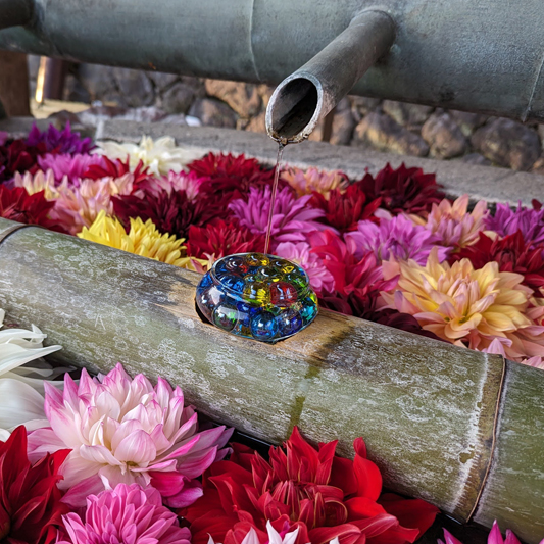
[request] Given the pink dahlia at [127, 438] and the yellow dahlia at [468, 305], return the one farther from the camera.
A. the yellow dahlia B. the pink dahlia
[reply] A. the yellow dahlia
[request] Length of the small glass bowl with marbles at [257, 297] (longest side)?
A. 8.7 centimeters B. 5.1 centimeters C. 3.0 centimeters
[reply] A. 8.7 centimeters
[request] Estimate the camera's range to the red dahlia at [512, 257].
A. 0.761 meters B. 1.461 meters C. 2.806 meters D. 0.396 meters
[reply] A. 0.761 meters
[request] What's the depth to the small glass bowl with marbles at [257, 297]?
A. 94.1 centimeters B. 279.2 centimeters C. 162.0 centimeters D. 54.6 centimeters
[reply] D. 54.6 centimeters
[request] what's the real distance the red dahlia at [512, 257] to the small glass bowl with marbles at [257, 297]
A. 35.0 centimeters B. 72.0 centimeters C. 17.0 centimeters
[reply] A. 35.0 centimeters
